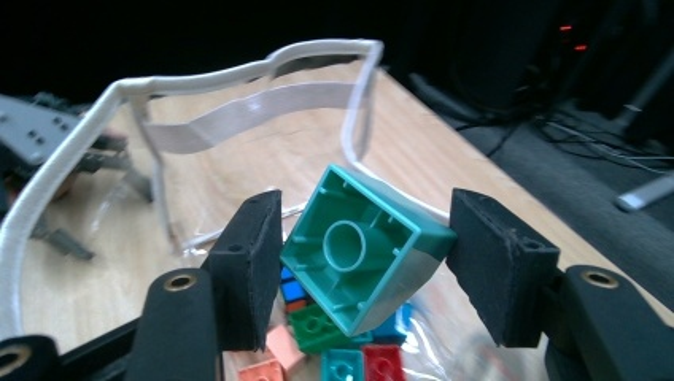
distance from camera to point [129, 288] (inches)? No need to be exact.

~13 inches

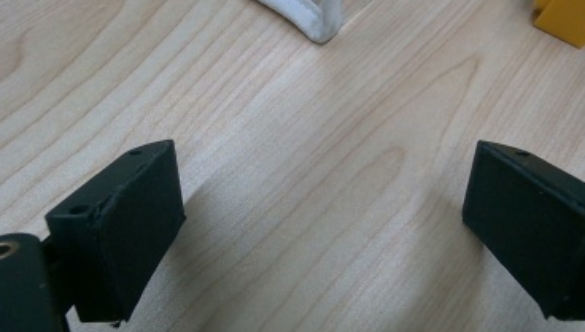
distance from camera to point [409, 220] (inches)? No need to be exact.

~4 inches

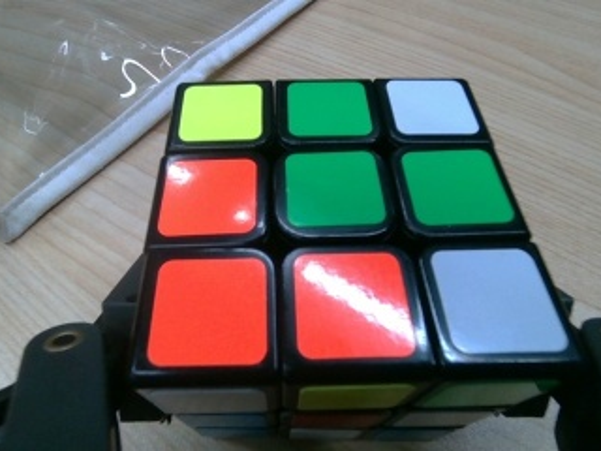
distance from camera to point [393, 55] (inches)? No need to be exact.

~7 inches

